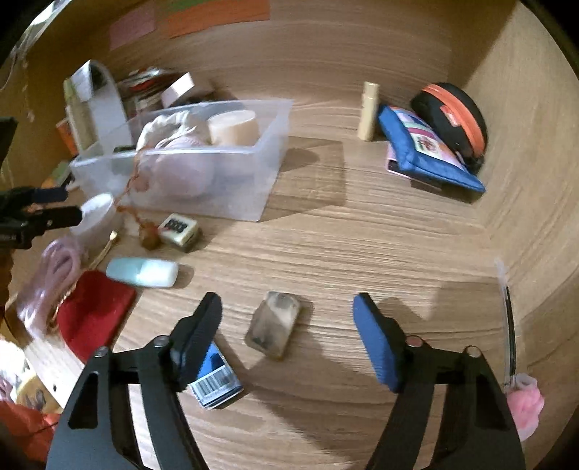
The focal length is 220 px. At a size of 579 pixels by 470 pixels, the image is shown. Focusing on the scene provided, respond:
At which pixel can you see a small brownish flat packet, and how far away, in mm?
(273,329), 127 mm

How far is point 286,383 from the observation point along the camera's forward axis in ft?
0.35

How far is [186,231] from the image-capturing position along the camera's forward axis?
167 millimetres

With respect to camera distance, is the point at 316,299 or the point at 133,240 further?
the point at 133,240

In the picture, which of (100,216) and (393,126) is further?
(393,126)

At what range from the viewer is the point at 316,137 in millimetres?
331

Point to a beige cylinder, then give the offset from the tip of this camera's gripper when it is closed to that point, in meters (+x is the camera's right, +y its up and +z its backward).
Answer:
(232, 128), offset (-0.053, 0.145, -0.064)

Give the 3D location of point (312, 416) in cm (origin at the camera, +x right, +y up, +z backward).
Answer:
(1.4, -9.6, -9.3)

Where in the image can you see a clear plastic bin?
(203, 188)

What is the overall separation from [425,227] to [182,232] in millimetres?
224

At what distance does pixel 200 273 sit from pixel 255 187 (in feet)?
0.26

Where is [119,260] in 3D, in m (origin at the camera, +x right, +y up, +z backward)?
(-0.141, -0.017, -0.150)

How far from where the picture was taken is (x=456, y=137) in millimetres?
178

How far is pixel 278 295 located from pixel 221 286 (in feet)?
0.14

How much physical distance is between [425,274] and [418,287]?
0.02 m

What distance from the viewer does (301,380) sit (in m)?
0.11

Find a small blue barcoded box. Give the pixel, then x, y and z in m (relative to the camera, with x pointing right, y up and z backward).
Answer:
(215, 379), at (-0.039, -0.076, -0.101)

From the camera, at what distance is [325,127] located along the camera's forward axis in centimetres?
36.3

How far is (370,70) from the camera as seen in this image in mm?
270

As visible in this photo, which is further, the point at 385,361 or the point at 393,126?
the point at 393,126

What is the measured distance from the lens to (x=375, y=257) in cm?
16.8
